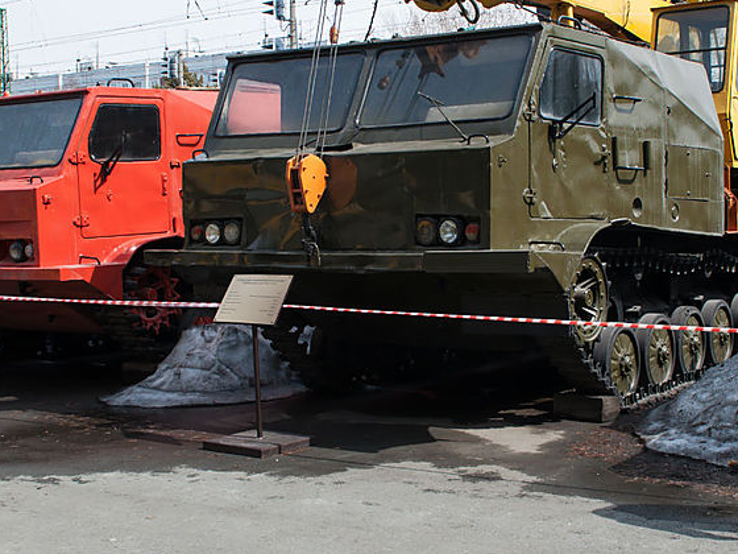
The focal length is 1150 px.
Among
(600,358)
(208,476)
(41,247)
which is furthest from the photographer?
(41,247)

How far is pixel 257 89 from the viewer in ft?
31.0

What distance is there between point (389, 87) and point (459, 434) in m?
2.64

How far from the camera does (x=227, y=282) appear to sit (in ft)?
29.4

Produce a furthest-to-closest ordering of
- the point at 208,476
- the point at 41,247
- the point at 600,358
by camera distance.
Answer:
the point at 41,247 → the point at 600,358 → the point at 208,476

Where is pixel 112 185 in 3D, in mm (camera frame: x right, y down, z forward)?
(-2423, -869, 11024)

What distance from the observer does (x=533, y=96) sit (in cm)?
793

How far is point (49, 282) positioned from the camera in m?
10.3

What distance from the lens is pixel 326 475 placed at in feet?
23.5

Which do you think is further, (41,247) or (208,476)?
(41,247)

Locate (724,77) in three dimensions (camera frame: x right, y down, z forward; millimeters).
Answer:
(3589, -2017, 11485)

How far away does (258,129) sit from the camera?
364 inches

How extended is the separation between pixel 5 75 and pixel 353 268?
124 feet

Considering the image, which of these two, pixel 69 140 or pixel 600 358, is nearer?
pixel 600 358

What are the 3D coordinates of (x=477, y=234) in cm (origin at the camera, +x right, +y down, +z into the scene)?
(71, -28, 757)

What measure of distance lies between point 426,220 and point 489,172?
590 millimetres

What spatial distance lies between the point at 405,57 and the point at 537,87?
123cm

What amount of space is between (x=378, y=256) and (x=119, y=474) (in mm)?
2194

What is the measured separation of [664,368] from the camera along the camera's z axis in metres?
9.57

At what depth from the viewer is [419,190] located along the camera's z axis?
7.75m

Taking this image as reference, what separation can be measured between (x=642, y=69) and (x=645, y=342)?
2199 mm

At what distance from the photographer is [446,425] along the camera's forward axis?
876 centimetres

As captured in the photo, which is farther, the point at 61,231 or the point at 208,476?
the point at 61,231
